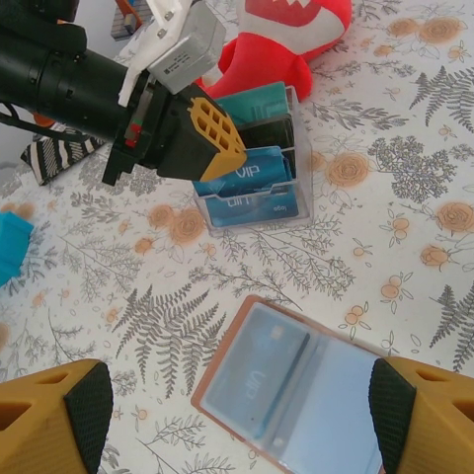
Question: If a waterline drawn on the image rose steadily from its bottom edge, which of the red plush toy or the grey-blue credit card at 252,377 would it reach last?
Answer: The red plush toy

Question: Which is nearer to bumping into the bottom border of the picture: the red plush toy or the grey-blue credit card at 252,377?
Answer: The grey-blue credit card

